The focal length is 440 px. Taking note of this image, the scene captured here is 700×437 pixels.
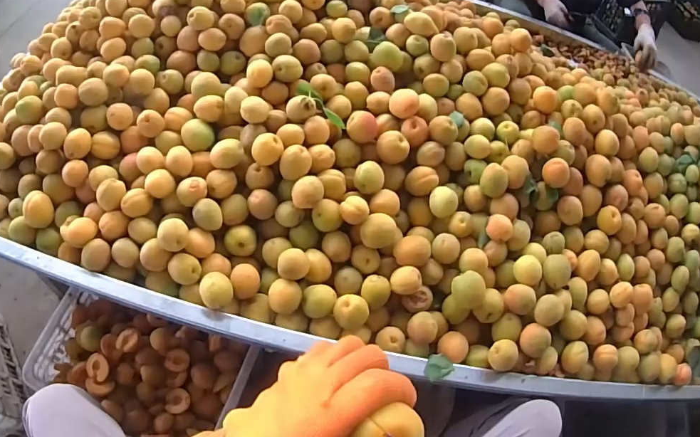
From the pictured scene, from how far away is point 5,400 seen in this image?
585 mm

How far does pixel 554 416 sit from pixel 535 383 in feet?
0.184

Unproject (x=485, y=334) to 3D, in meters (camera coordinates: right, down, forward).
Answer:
(0.201, 0.164, 0.597)

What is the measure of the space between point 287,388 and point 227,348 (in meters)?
0.512

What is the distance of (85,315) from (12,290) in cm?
38.8

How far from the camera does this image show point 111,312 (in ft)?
2.266

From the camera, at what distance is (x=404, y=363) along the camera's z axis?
20.36 inches

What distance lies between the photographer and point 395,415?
8.30 inches

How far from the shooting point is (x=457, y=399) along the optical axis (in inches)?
27.47

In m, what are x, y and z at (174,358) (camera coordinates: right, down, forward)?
(-0.277, 0.235, 0.647)

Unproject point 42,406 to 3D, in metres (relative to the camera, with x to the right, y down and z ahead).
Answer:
(-0.392, 0.264, 0.436)

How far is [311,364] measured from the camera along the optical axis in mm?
246

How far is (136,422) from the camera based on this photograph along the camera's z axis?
0.585m

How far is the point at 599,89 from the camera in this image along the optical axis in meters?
0.646

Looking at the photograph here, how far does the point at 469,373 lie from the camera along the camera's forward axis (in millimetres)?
523
